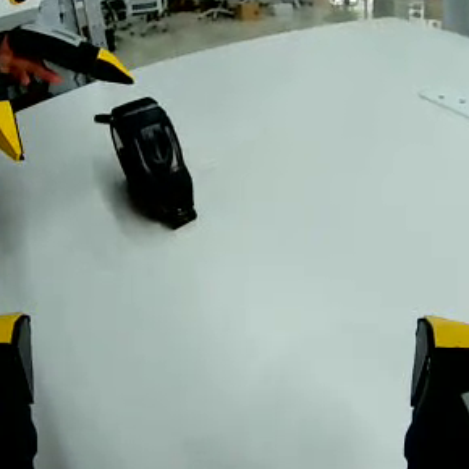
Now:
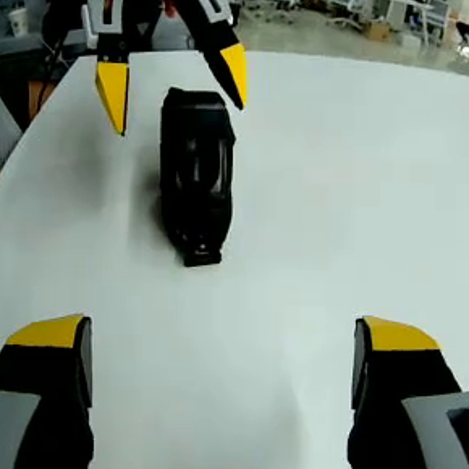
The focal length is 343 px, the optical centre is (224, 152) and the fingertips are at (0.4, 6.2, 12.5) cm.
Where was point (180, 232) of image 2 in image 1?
[161, 206]
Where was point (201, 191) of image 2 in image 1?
[164, 170]
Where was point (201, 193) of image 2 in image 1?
[165, 172]
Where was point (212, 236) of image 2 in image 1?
[183, 199]
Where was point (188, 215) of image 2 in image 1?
[162, 192]
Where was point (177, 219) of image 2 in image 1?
[154, 198]
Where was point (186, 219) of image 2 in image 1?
[162, 194]
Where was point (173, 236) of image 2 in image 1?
[154, 214]
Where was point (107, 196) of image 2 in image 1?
[86, 208]
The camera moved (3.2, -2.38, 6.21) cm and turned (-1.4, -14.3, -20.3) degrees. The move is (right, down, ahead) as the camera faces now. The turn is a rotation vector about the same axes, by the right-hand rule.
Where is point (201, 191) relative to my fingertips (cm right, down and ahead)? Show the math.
Same point in image 1: (164, 170)
Lens distortion: small
Corrected for the turn = (164, 170) rotated by (1.4, 14.3, 20.3) degrees = (247, 155)
Parallax in x = 247 − 201 = 46 px
Pixels from centre = 247 − 224 = 23 px
Depth = (focal length × move right − pixels from centre × move ahead) ÷ parallax = (343 × 3.2 − 23 × 6.21) ÷ 46 = (1097.6 − 142.83) ÷ 46 = 954.77 ÷ 46 = 20.8 cm
Right of the camera = (x − centre x) × depth ÷ focal length = (201 − 224) × 20.8 ÷ 343 = -1.4 cm
Down from the camera = (y − centre y) × depth ÷ focal length = (191 − 152) × 20.8 ÷ 343 = 2.4 cm
From the fingertips = (right, down, depth) − fingertips = (-1.4, 2.4, 20.8) − (0.4, 6.2, 12.5) = (-1.8, -3.8, 8.3) cm
Would the fingertips close on that exact spot? no
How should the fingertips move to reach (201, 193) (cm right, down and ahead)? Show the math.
Same point in image 1: (165, 172)
Lens distortion: small
Corrected for the turn = (165, 172) rotated by (1.4, 14.3, 20.3) degrees = (248, 157)
Parallax in x = 248 − 201 = 47 px
Pixels from centre = 248 − 224 = 24 px
Depth = (focal length × move right − pixels from centre × move ahead) ÷ parallax = (343 × 3.2 − 24 × 6.21) ÷ 47 = (1097.6 − 149.04) ÷ 47 = 948.56 ÷ 47 = 20.2 cm
Right of the camera = (x − centre x) × depth ÷ focal length = (201 − 224) × 20.2 ÷ 343 = -1.4 cm
Down from the camera = (y − centre y) × depth ÷ focal length = (193 − 152) × 20.2 ÷ 343 = 2.4 cm
From the fingertips = (right, down, depth) − fingertips = (-1.4, 2.4, 20.2) − (0.4, 6.2, 12.5) = (-1.8, -3.8, 7.7) cm
Would the fingertips close on that exact spot? no
